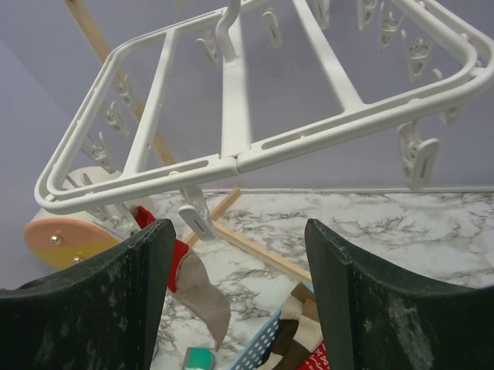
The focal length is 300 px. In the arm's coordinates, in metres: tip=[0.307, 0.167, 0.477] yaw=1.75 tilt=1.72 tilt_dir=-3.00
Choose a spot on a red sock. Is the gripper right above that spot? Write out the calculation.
Red sock: pixel (316, 358)
Spot straight below the gripper: below the image
Offset right in the image ≈ -0.011 m
Offset up in the image ≈ 0.074 m
Image right, in the arm's axes = (cos(yaw), sin(yaw)) = (cos(1.75), sin(1.75)) = (-0.178, 0.984)
Image up, in the arm's axes = (-sin(yaw), cos(yaw)) = (-0.984, -0.178)
Move = offset right * image right + offset up * image up = -0.011 * (-0.178, 0.984) + 0.074 * (-0.984, -0.178) = (-0.071, -0.024) m
Goal = tip + move = (0.307, 0.167) + (-0.071, -0.024) = (0.236, 0.143) m
Length of the move = sqrt((-0.071)^2 + (-0.024)^2) = 0.075 m
Lined up (within 0.02 m)? 0.075 >= 0.02, so no
